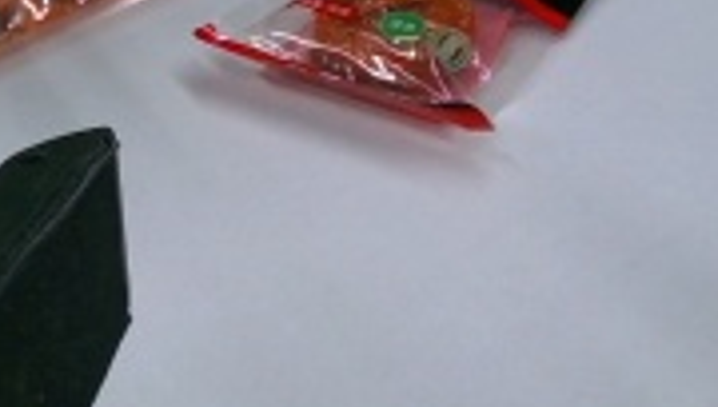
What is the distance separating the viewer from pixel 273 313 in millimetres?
249

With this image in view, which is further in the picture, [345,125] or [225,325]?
[345,125]

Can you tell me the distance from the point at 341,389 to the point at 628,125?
5.54 inches

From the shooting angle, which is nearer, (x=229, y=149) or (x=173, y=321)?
(x=173, y=321)

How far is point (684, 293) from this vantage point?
249 mm

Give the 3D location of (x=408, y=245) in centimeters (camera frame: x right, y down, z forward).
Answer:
(1.5, 1.2, 26.4)

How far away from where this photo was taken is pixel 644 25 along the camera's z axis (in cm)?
34.0

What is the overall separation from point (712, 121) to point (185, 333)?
19.1cm

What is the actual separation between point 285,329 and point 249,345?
11 millimetres

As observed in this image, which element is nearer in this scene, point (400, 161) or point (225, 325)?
point (225, 325)

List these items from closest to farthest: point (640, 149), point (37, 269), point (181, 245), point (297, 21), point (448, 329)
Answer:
1. point (37, 269)
2. point (448, 329)
3. point (181, 245)
4. point (640, 149)
5. point (297, 21)

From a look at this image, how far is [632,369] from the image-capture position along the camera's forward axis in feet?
0.763

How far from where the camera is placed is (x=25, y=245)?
0.244ft

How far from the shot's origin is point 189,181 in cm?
28.6

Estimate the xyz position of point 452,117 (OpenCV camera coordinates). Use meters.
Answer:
(0.031, -0.028, 0.281)

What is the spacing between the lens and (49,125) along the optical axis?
1.007ft

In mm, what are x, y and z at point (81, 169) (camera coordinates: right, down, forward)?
(-28, -4, 88)

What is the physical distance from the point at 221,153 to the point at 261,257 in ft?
0.162

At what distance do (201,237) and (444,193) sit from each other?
0.078 metres

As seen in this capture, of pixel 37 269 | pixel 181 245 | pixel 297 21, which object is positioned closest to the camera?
pixel 37 269

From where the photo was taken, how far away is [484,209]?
274 millimetres

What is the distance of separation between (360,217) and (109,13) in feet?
0.518

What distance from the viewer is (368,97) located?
0.303 metres
